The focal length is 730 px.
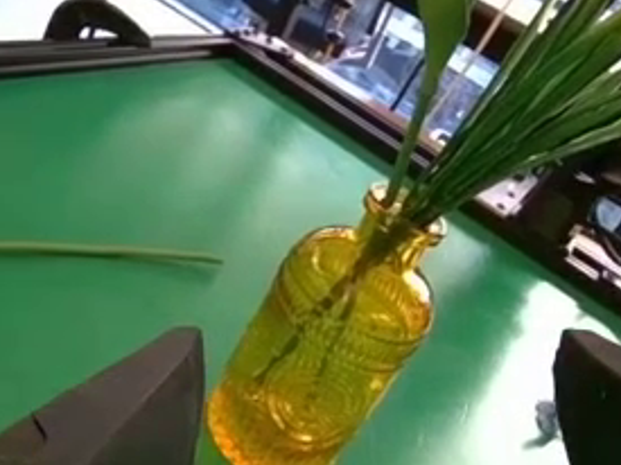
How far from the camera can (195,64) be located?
0.745 m

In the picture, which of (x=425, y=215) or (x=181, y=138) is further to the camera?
(x=181, y=138)

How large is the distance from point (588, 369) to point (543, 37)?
0.158 metres

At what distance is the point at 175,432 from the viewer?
0.089 meters

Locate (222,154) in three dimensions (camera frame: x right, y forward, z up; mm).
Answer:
(-72, 594, 63)

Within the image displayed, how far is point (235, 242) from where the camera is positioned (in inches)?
19.29

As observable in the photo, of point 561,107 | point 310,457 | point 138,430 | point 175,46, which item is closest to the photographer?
point 138,430

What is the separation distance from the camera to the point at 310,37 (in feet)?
6.940

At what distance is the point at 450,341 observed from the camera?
0.512 metres

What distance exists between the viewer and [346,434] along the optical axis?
1.016 feet

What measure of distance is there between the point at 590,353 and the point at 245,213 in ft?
1.467

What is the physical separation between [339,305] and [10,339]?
15.6cm

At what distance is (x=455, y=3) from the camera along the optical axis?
8.87 inches

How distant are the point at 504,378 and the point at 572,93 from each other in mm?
314

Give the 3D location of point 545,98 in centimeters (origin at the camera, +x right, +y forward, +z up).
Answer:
(7.3, 22.9, 4.2)

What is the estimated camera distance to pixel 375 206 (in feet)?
0.919

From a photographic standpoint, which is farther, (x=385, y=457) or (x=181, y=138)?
(x=181, y=138)

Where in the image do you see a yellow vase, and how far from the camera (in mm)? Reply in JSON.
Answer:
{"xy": [319, 366], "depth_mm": 288}
